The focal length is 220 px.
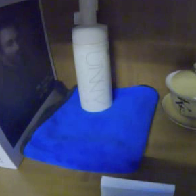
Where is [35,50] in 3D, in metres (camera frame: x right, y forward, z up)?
(-0.083, 0.273, 0.075)

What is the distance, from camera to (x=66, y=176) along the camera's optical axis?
8.09 inches

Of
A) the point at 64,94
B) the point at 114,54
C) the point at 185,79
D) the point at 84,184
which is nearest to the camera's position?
the point at 84,184

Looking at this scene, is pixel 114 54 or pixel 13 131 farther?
pixel 114 54

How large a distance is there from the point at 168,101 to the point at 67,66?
0.491ft

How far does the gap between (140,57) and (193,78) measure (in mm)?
81

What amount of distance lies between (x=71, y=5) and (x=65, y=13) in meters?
0.015

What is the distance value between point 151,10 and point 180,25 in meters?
0.041

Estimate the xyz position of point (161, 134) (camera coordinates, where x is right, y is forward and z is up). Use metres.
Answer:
(0.073, 0.243, -0.048)

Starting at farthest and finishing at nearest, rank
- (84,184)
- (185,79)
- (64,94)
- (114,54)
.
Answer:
(64,94), (114,54), (185,79), (84,184)

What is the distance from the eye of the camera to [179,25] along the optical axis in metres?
0.239

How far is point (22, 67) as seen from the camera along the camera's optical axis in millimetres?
251

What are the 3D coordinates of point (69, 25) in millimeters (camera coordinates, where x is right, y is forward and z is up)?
(-40, 271, 111)

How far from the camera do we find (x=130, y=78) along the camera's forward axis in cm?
30.0

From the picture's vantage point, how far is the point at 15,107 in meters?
0.243

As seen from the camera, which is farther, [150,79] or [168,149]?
[150,79]

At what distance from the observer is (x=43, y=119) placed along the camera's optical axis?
26.9 centimetres

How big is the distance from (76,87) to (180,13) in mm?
185

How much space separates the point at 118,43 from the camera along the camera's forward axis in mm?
273

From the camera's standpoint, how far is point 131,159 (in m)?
0.204

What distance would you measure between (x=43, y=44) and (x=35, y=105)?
3.72 inches

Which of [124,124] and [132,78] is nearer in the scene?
[124,124]

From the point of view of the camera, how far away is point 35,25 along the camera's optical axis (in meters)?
0.261
